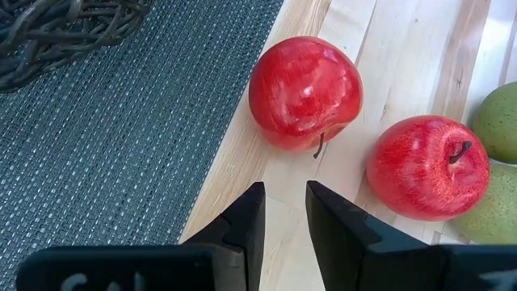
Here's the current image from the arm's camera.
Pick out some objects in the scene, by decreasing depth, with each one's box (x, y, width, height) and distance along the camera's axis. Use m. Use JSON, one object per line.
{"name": "green fruit", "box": [473, 82, 44, 81], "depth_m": 0.243}
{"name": "green fruit", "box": [454, 164, 63, 80], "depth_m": 0.209}
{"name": "dark woven placemat", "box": [0, 0, 282, 289], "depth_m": 0.197}
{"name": "red apple", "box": [367, 116, 123, 105], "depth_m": 0.179}
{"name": "red apple", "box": [249, 36, 114, 114], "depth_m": 0.166}

